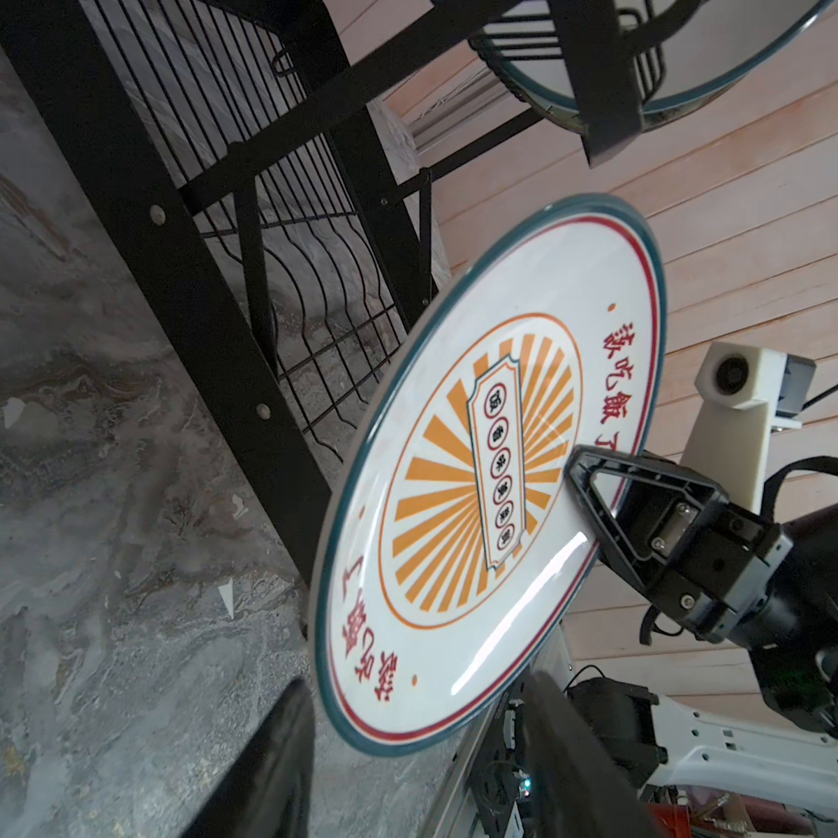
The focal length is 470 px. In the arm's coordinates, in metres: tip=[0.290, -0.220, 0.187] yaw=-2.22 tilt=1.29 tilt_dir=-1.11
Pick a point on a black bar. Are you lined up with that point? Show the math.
Black bar: pixel (45, 33)
Going straight down, the gripper lands at: (14, 731)
Gap right in the image ≈ -0.105 m (as if seen from straight overhead; perspective puts the point's pixel right of the landing spot)
Gap up in the image ≈ 0.229 m
Image right, in the arm's axes = (cos(yaw), sin(yaw)) = (cos(-2.22), sin(-2.22)) = (-0.605, -0.797)
Image up, in the arm's axes = (-sin(yaw), cos(yaw)) = (0.797, -0.605)
Move = gap right · image right + gap up · image up = -0.105 · (-0.605, -0.797) + 0.229 · (0.797, -0.605) = (0.246, -0.055) m
Goal = tip + move = (0.290, -0.220) + (0.246, -0.055) = (0.536, -0.275) m
Length of the move = √(0.246² + (-0.055)²) = 0.252 m
Lined up (within 0.02 m)? 0.252 ≥ 0.02, so no
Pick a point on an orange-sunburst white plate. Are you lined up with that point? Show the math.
Orange-sunburst white plate: pixel (459, 542)
Going straight down, the gripper lands at: (14, 731)
Gap right in the image ≈ 0.068 m
Gap up in the image ≈ 0.056 m
Image right, in the arm's axes = (cos(yaw), sin(yaw)) = (cos(-2.22), sin(-2.22)) = (-0.605, -0.797)
Image up, in the arm's axes = (-sin(yaw), cos(yaw)) = (0.797, -0.605)
Move = gap right · image right + gap up · image up = 0.068 · (-0.605, -0.797) + 0.056 · (0.797, -0.605) = (0.003, -0.088) m
Goal = tip + move = (0.290, -0.220) + (0.003, -0.088) = (0.293, -0.308) m
Length of the move = √(0.003² + (-0.088)²) = 0.088 m
Lined up (within 0.02 m)? 0.088 ≥ 0.02, so no
